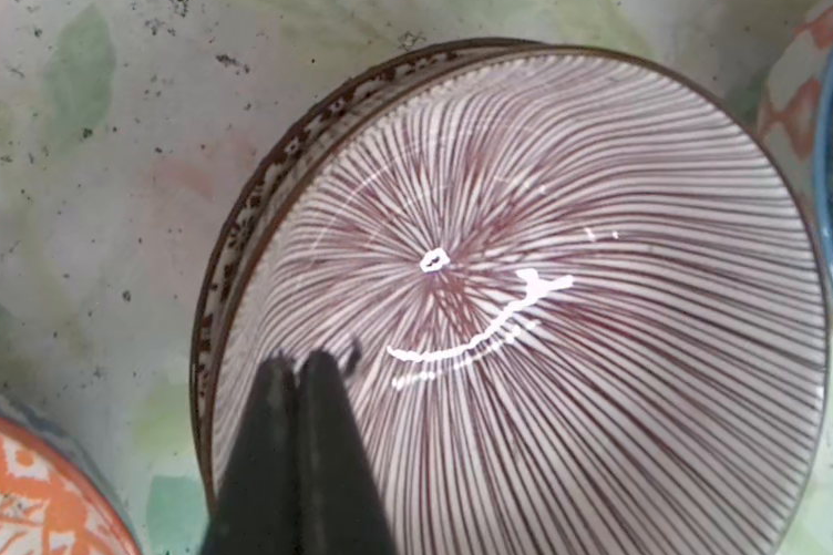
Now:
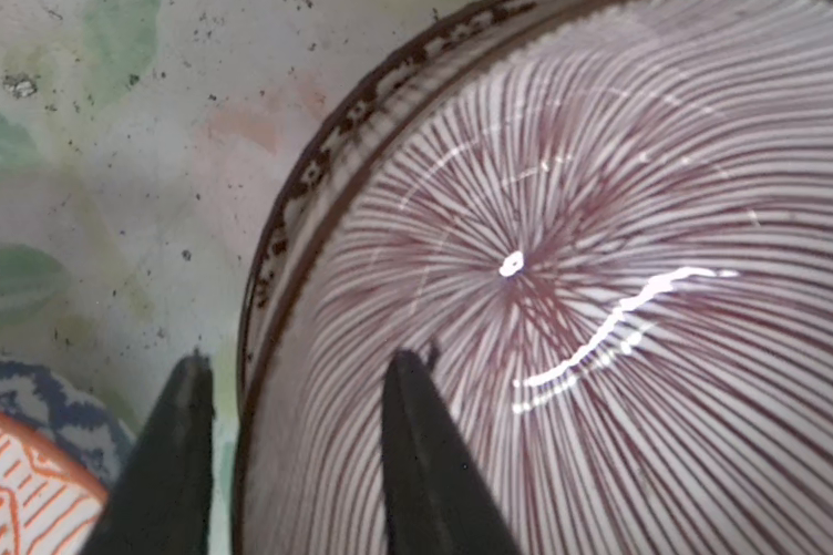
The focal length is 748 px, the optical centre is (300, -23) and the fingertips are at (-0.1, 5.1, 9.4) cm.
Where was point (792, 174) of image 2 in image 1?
[650, 214]
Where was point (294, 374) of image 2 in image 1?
[247, 340]
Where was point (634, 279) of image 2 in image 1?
[525, 287]
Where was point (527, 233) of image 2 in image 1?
[448, 237]
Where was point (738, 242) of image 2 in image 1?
[607, 266]
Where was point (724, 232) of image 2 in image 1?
[599, 257]
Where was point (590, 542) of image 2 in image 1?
[467, 490]
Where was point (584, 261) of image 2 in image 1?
[489, 268]
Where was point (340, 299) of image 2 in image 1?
[291, 264]
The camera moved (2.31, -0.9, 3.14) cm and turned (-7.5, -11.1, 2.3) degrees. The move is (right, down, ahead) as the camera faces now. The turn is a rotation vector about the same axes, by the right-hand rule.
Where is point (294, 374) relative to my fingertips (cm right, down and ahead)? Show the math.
In image 1: (247, 340)
Lens distortion: small
Without the rotation = (247, 340) rotated by (7.5, 11.1, -2.3) degrees = (404, 226)
Shift in y = 226 - 374 = -148 px
Pixels from centre = 226 - (-23) = 249 px
Depth = (focal length · move down - pixels from centre · move ahead) / shift = (748 · (-0.9) - 249 · 3.14) / (-148) = (-673.2 - 781.86) / (-148) = -1455.06 / (-148) = 9.8 cm
Right of the camera ≈ -0.1 cm
Down from the camera ≈ 4.9 cm
From the fingertips = (right, down, depth) - fingertips = (-0.1, 4.9, 9.8) - (-0.1, 5.1, 9.4) = (0.0, -0.2, 0.4) cm
If I closed now, would that point be between the fingertips? yes
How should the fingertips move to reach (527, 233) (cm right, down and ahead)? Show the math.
In image 1: (448, 237)
Lens distortion: small
Without the rotation = (448, 237) rotated by (7.5, 11.1, -2.3) degrees = (607, 134)
Shift in y = 134 - 233 = -99 px
Pixels from centre = 134 - (-23) = 157 px
Depth = (focal length · move down - pixels from centre · move ahead) / shift = (748 · (-0.9) - 157 · 3.14) / (-99) = (-673.2 - 492.98) / (-99) = -1166.18 / (-99) = 11.8 cm
Right of the camera ≈ 3.6 cm
Down from the camera ≈ 3.8 cm
From the fingertips = (right, down, depth) - fingertips = (3.6, 3.8, 11.8) - (-0.1, 5.1, 9.4) = (3.7, -1.3, 2.4) cm
If I closed now, would that point be between the fingertips? no
